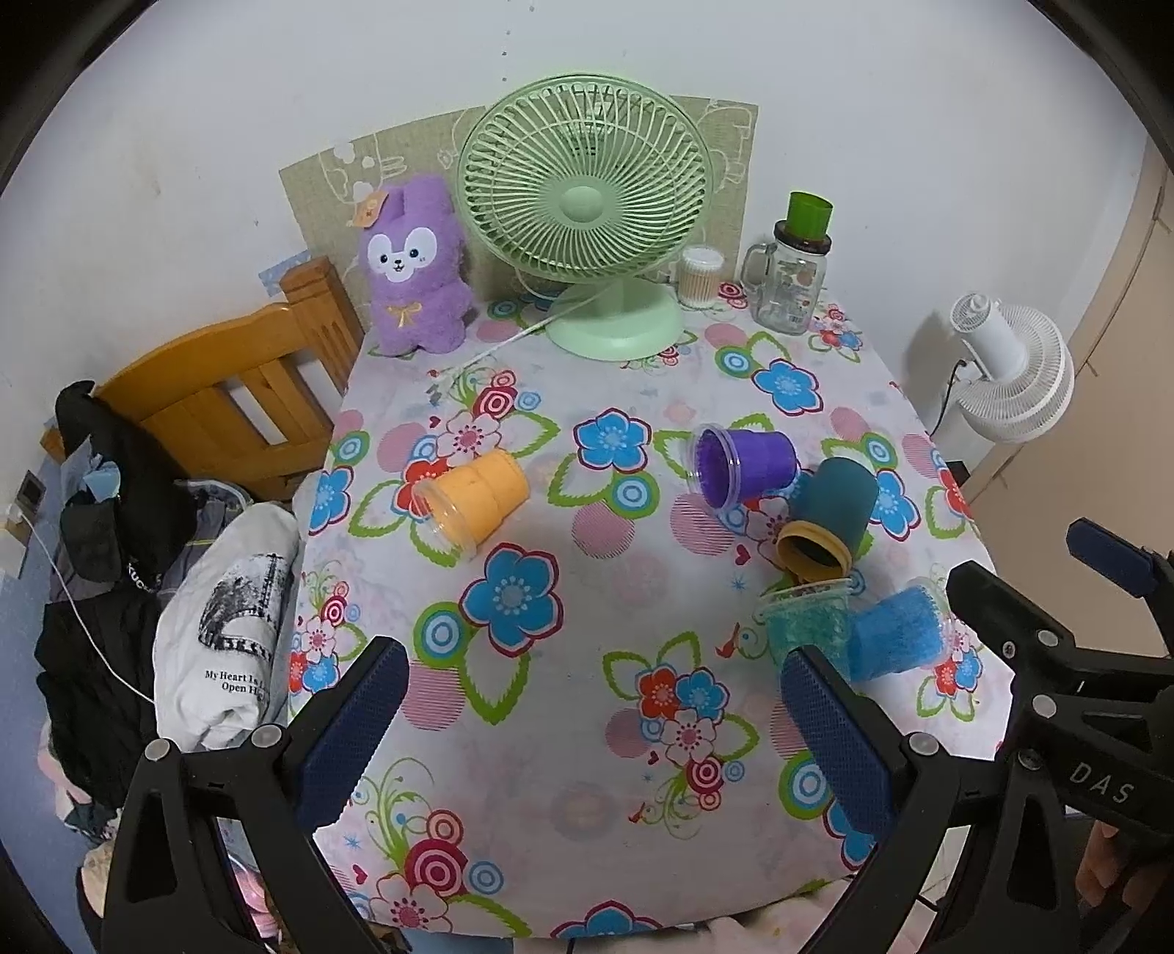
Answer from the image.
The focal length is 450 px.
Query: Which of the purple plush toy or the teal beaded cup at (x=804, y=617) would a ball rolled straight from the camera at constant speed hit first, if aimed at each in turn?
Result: the teal beaded cup
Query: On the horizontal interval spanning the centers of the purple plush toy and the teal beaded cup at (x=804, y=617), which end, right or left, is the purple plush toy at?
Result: left
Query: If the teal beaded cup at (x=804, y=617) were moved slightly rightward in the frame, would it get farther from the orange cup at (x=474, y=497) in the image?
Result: yes
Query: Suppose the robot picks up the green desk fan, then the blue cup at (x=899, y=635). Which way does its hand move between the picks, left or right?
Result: right
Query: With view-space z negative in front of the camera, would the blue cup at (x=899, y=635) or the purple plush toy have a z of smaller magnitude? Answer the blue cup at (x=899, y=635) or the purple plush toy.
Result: the blue cup
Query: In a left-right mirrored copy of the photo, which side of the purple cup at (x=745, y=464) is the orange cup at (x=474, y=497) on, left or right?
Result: right
